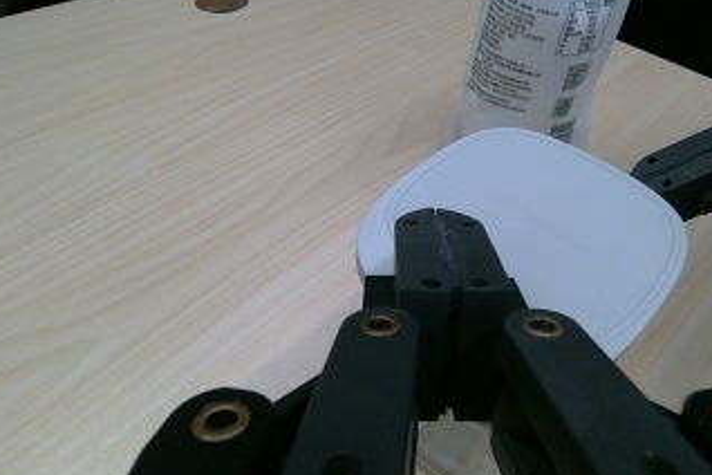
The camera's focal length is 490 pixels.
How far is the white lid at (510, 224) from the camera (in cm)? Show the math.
Actual size ≈ 7.3 cm
Endpoints: (393, 186), (677, 278)
Size in the image = √((677 - 393)² + (278 - 186)²) = 299 px
Distance from the camera = focal length · actual size / size in the image = 490 · 7.3 / 299 = 12.0 cm
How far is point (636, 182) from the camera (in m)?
0.135
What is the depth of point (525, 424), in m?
0.072
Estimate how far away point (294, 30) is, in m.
0.436
